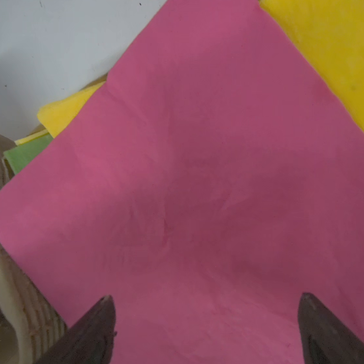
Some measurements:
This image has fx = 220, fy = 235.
Does the yellow napkin at (357,66) lie left or right of the jaws? right
Determine the left-right offset of the pink square napkin at (203,166) from the fingertips. I need it in centimetres. right by 0.5 cm
In the end effector's frame, where vertically is the yellow napkin at (357,66) compared with the gripper's line of pointing in centimetres? up by 8.8 cm
From where this photo was taken, how far away is the pink square napkin at (203,166) in centimetres? approximately 11.5 cm
if the hand moves 3.5 cm straight ahead, does it still fall short of the yellow napkin at (357,66) yes
What vertical correction in the tool frame aligns the tool tip with the pink square napkin at (203,166) in centimetres? up by 4.3 cm
